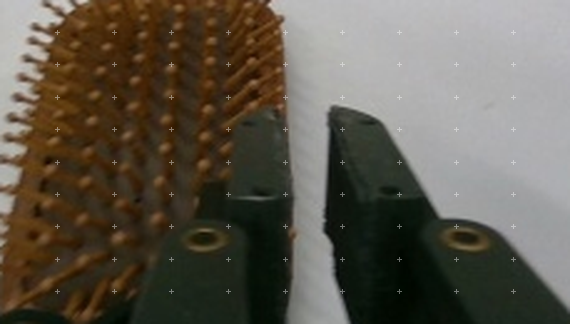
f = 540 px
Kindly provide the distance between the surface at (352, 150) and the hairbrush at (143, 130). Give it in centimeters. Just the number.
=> 10.4
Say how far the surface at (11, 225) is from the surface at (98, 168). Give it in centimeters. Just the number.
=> 3.0
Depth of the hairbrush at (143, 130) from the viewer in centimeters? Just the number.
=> 17.6
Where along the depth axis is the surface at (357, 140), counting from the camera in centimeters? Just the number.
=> 9.3
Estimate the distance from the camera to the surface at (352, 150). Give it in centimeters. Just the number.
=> 9.0
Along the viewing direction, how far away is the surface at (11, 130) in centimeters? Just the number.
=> 18.7
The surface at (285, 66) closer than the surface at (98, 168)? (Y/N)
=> N.
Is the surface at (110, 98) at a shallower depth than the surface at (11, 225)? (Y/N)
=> N.
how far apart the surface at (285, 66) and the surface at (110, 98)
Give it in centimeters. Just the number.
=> 6.4
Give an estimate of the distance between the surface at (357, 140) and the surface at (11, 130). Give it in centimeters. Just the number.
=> 14.5
